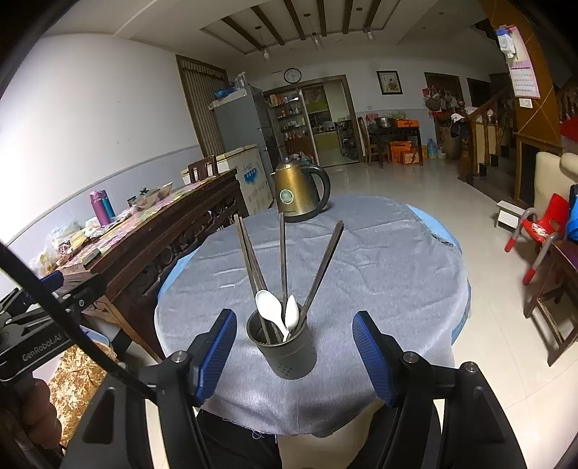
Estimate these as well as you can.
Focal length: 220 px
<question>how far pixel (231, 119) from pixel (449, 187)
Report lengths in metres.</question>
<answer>3.17 m.</answer>
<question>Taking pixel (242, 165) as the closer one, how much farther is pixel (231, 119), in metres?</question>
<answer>0.54 m.</answer>
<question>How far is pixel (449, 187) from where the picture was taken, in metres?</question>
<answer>2.28 m.</answer>
